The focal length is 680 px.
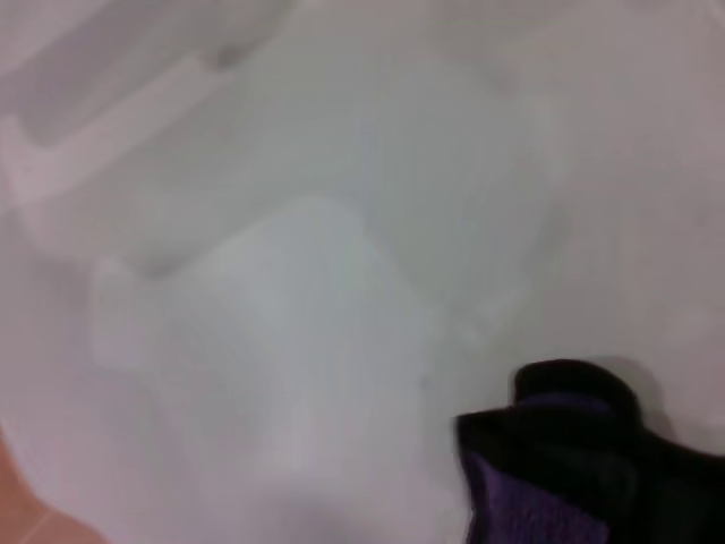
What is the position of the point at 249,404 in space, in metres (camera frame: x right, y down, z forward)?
(-0.045, 0.049, 0.259)

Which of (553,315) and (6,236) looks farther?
(6,236)

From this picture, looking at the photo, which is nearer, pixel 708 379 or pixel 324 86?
pixel 708 379

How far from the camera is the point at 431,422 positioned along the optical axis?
0.234 m

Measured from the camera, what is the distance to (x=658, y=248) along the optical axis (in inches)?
8.74

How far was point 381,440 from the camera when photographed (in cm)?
23.8

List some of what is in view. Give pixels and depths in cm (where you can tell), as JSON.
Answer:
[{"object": "white table", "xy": [341, 227], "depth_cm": 26.4}, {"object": "rag", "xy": [544, 503]}]

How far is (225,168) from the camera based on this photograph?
0.292 metres

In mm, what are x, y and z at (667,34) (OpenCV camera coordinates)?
(103, -83, 239)

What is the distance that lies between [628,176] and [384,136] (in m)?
0.091

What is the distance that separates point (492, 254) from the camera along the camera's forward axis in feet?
0.789

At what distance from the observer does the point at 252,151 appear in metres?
0.290

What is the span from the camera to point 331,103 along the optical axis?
281mm

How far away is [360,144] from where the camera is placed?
27.1 cm

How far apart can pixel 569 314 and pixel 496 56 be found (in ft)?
0.338

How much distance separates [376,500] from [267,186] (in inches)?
5.14

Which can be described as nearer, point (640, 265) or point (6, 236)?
point (640, 265)

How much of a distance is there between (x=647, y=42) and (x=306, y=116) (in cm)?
13.1
